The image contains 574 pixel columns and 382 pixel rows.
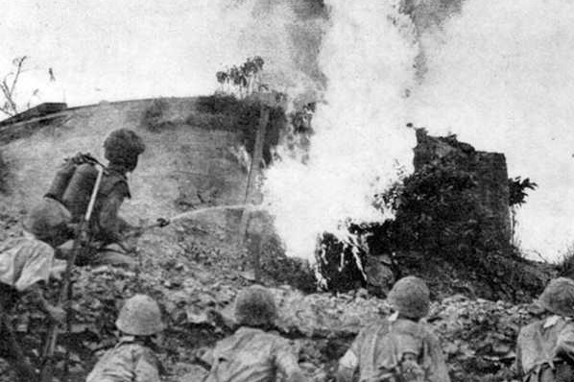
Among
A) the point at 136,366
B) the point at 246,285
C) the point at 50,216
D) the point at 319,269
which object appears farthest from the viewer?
the point at 319,269

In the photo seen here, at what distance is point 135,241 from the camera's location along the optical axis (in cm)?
1410

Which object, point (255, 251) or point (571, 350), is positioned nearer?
point (571, 350)

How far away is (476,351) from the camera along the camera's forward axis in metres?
8.49

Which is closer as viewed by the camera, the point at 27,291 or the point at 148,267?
the point at 27,291

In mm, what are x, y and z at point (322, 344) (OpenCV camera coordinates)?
(408, 1733, 8230)

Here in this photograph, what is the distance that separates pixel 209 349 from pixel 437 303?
14.6ft

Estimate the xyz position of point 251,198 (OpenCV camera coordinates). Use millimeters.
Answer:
(-733, 151, 15319)

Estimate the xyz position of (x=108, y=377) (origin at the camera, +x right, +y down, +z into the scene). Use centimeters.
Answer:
(-131, 138, 538)

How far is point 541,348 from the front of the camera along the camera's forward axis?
6728mm

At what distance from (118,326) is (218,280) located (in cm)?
525

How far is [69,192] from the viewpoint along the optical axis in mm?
8593

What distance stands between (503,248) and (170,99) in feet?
32.0

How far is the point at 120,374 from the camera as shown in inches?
214

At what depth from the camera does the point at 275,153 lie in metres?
17.9

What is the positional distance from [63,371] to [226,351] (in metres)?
2.15

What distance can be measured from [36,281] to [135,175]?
36.9 feet

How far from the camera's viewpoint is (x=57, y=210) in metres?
7.22

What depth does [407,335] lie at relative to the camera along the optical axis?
5909 mm

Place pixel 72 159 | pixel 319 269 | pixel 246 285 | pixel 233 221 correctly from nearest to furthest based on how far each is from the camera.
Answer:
pixel 72 159
pixel 246 285
pixel 319 269
pixel 233 221

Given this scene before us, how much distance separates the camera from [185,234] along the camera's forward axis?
626 inches

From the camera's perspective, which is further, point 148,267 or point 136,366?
point 148,267

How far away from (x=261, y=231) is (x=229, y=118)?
16.4 feet
